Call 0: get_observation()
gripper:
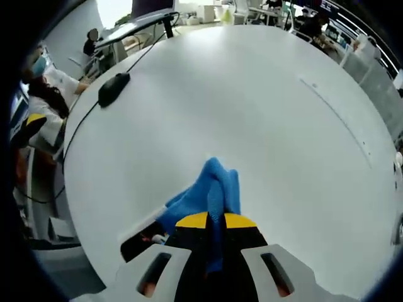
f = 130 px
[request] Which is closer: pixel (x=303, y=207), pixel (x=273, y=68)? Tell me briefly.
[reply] Should be pixel (x=303, y=207).
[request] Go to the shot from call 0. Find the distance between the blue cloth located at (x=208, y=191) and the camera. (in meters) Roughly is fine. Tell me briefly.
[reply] 0.12 meters or so.
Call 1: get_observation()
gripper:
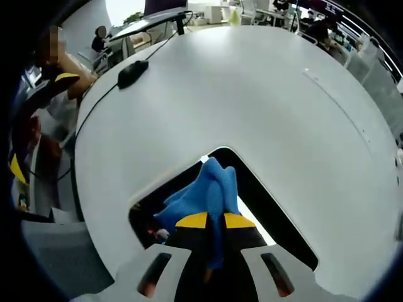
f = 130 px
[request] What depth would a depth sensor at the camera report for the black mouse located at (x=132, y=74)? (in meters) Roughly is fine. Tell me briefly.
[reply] It's about 0.23 meters away.
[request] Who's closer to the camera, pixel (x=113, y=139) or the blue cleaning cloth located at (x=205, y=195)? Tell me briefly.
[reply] the blue cleaning cloth located at (x=205, y=195)
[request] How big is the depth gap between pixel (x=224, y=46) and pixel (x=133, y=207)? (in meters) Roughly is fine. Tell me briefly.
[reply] Estimated 0.15 meters.
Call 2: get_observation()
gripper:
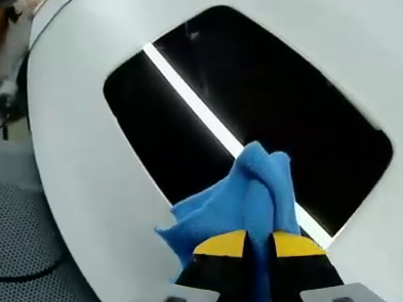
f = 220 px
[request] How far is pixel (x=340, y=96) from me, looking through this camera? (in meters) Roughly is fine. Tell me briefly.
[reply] Pixel (x=340, y=96) sits about 0.14 meters away.
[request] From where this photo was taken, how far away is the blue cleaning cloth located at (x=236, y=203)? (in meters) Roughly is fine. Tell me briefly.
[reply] I'd estimate 0.12 meters.
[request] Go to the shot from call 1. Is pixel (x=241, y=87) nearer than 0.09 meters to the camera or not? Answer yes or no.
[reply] No.
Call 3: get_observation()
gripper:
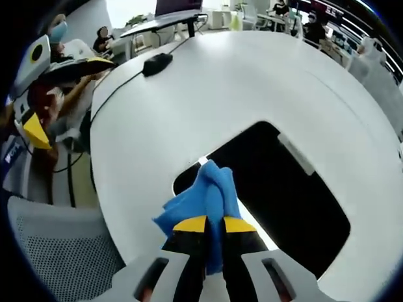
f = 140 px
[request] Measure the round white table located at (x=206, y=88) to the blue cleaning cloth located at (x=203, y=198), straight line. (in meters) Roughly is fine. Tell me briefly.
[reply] It's about 0.19 meters.
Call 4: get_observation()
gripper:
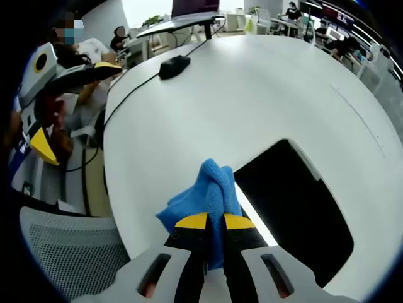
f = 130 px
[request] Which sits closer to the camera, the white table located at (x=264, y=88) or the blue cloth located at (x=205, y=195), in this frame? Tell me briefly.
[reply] The blue cloth is in front.
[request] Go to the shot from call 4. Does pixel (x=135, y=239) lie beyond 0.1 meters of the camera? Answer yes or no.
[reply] Yes.
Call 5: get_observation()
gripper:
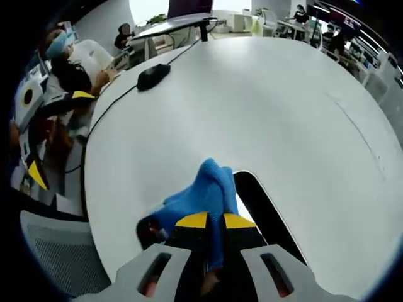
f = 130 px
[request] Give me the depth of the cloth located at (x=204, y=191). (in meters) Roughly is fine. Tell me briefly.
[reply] I'd estimate 0.12 meters.
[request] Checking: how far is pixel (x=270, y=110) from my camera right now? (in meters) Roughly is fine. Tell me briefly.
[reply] I'd estimate 0.19 meters.
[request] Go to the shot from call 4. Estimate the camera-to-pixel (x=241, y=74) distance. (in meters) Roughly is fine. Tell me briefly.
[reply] About 0.24 meters from the camera.
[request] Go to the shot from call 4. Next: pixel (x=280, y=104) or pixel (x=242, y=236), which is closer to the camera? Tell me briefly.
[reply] Pretty sure it's pixel (x=242, y=236).
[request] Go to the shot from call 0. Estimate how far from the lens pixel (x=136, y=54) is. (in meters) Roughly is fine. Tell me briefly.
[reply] Its depth is about 0.31 meters.
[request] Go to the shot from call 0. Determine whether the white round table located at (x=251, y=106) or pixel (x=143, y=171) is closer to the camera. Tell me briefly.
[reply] Pixel (x=143, y=171) is the nearer one.
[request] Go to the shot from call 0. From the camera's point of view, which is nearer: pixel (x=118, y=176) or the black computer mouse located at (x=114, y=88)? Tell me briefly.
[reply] Pixel (x=118, y=176), it seems.
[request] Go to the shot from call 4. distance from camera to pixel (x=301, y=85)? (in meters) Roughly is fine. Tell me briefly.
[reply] 0.22 meters or so.
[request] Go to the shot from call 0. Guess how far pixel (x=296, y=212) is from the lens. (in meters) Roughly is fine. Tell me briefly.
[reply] It's roughly 0.13 meters from the lens.
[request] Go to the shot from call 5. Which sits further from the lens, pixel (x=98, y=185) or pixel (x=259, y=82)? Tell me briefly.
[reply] Pixel (x=259, y=82), I'd say.
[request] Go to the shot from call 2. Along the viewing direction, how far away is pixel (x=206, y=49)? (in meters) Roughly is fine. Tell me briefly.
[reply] It's roughly 0.18 meters from the lens.
